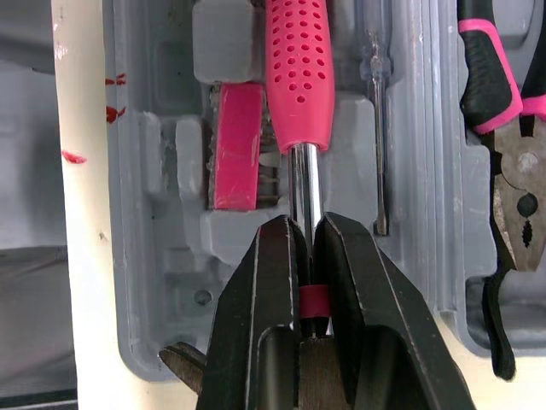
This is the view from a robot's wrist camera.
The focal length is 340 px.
The z-distance from the camera to the hammer @ (300, 103) is 10.0 cm.
The distance from the camera to the spot at (148, 268) is 12.6 cm.
Between the spot at (107, 258) and the spot at (362, 227), the one more in the foreground is the spot at (362, 227).
Of the spot at (313, 262) and the spot at (415, 202), the shallower in depth is the spot at (313, 262).
Looking through the camera, the spot at (167, 243) is about 13.1 cm away.
The actual distance between the hammer @ (300, 103) and the spot at (362, 227) is close to 4.3 cm.
From the lens, the spot at (61, 44) is about 13.6 cm away.
